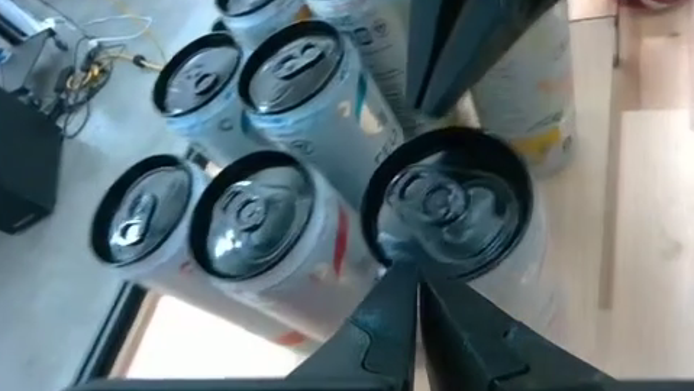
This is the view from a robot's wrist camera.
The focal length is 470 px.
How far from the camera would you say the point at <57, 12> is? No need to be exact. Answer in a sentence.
Its depth is about 329 cm.
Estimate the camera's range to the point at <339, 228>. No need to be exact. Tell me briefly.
17 cm or so.
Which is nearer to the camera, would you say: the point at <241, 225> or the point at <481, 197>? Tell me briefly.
The point at <481, 197>.
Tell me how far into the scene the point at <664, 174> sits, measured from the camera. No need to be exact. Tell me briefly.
31 cm, roughly.
